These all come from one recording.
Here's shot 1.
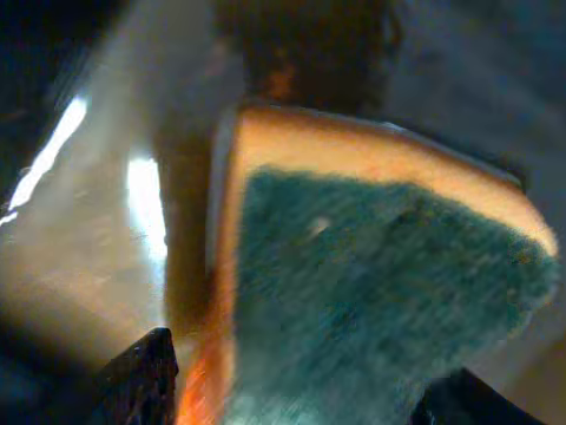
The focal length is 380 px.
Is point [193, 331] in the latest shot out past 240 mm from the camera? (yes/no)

no

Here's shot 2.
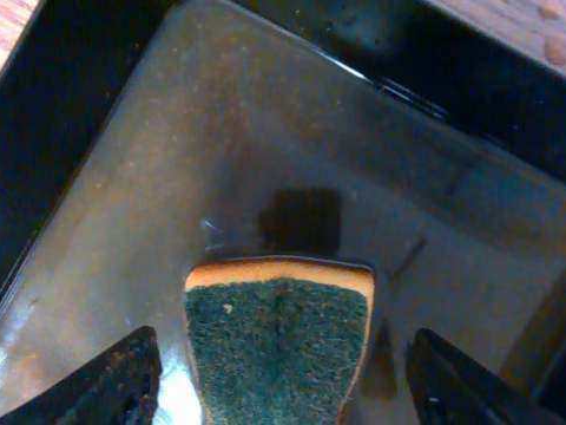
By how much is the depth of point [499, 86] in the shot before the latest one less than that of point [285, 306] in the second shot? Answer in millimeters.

25 mm

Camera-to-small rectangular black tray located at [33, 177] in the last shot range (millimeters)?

116 mm

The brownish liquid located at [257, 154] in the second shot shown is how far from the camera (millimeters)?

131 mm

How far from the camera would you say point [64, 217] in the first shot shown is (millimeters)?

88 mm

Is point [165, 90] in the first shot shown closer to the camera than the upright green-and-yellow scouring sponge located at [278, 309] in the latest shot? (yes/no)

yes

